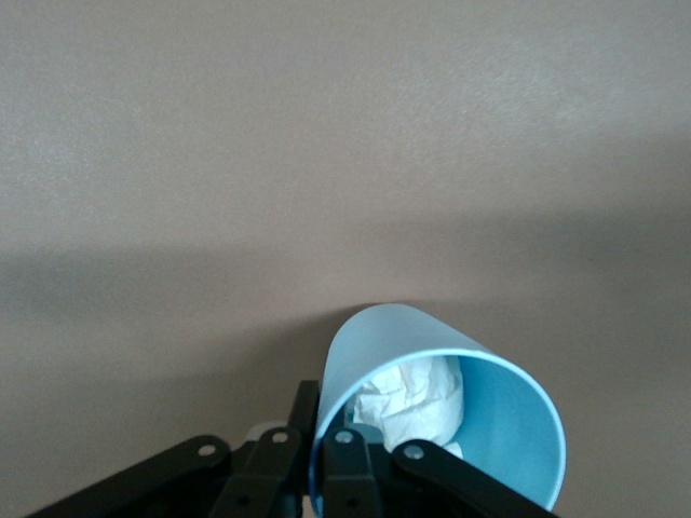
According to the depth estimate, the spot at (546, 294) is 203 mm from the camera.
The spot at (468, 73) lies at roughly 183 mm from the camera.
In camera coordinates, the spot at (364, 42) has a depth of 177 mm.
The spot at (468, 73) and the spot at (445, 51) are 14 mm apart.
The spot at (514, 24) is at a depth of 181 mm.
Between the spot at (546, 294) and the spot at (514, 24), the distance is 124 mm.
